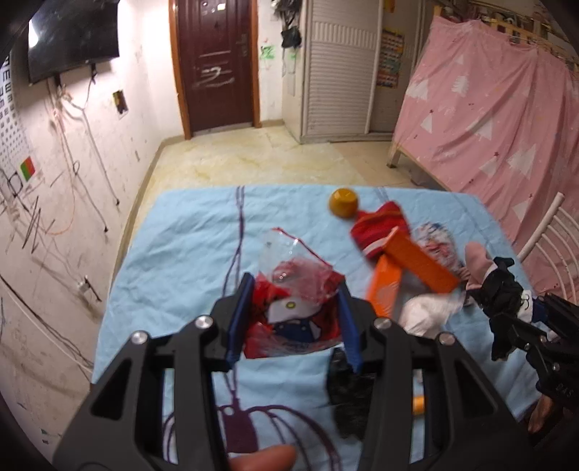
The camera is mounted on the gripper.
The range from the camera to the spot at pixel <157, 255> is 0.7 ft.
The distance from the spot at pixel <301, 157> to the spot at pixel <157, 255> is 6.0 ft.
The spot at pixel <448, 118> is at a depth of 3.7 ft.
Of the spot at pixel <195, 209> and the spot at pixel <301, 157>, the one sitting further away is the spot at pixel <301, 157>.
